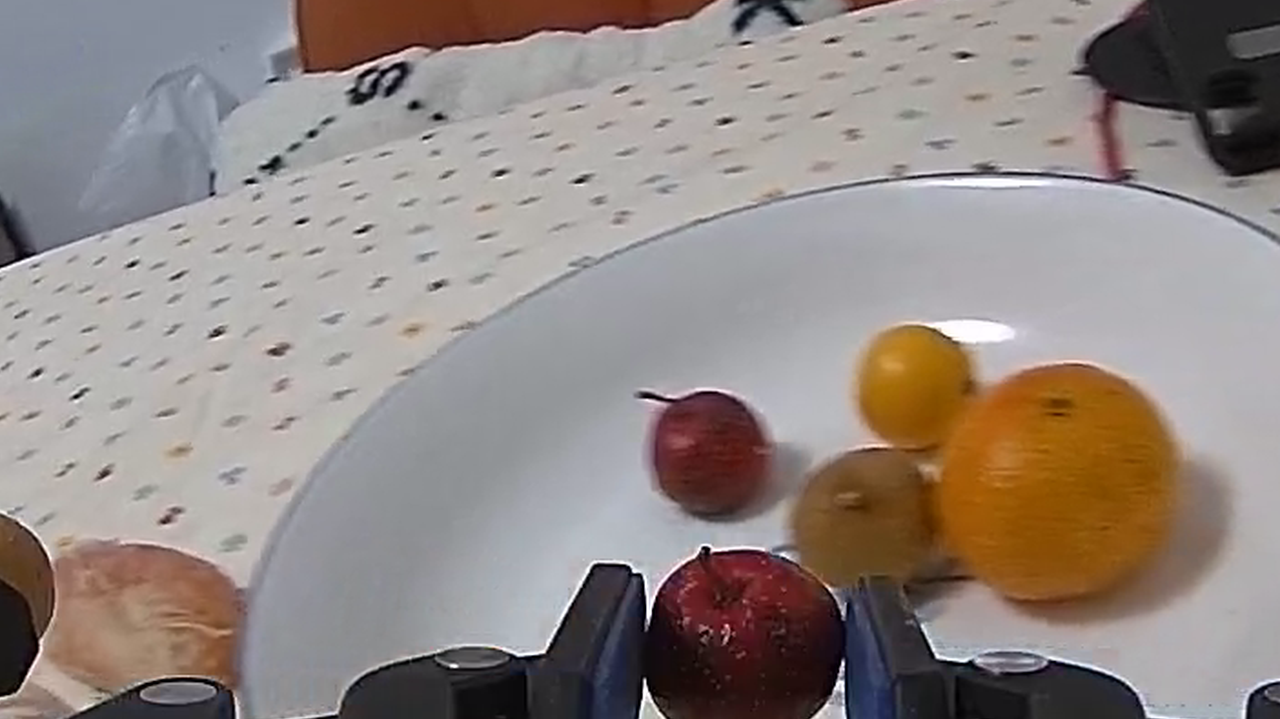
how wide the orange seen at (1062, 466) is?
a: 1.1 inches
b: 0.8 inches
c: 1.6 inches
d: 0.6 inches
c
What's the distance from my viewpoint to the orange seen at (1062, 466)?
a: 8.4 inches
b: 4.4 inches
c: 2.3 inches
a
Tell me which of the white plate and the red fruit seen at (749, 637) is more distant from the lens.
a: the white plate
b: the red fruit
a
What's the spatial distance between the orange seen at (1062, 466) and the white plate seen at (496, 474)?
a: 8.9 inches
b: 5.0 inches
b
